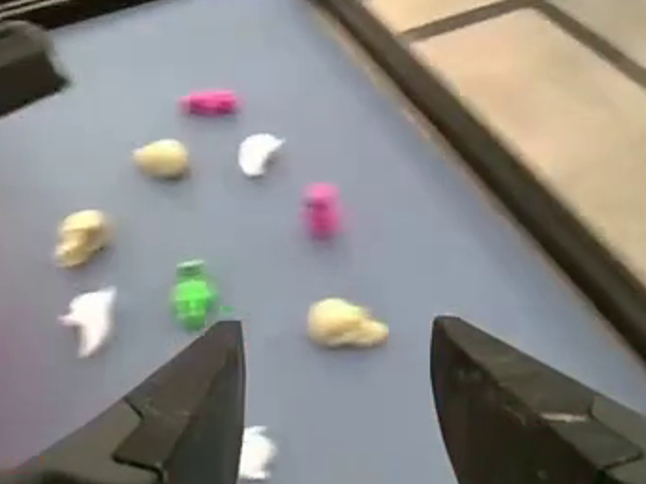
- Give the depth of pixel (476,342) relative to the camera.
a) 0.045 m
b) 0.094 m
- b
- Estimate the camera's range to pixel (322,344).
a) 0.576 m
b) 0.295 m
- b
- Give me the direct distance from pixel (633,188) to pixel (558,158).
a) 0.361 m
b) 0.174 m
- b
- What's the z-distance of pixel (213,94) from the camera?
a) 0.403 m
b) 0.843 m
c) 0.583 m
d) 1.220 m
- a
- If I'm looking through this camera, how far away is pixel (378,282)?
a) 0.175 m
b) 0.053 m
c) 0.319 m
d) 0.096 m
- c
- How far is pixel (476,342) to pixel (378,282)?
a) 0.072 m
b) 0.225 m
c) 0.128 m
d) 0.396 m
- b
